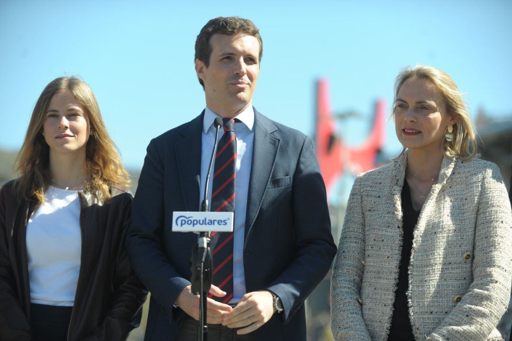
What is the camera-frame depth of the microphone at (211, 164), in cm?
505.9
